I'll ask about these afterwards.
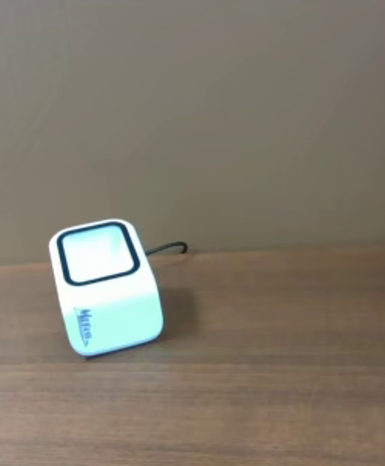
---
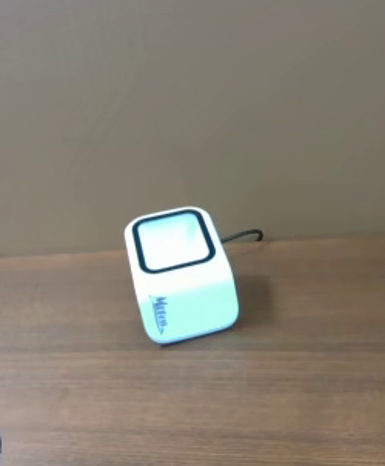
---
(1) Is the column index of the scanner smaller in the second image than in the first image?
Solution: no
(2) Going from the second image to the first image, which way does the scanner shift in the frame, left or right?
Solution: left
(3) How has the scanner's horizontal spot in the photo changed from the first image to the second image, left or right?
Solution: right
